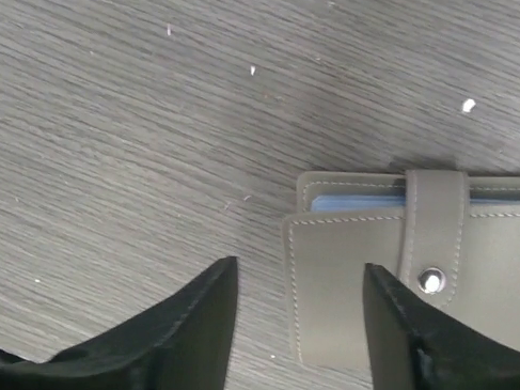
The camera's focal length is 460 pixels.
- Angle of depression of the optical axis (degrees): 70
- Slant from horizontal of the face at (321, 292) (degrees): 2
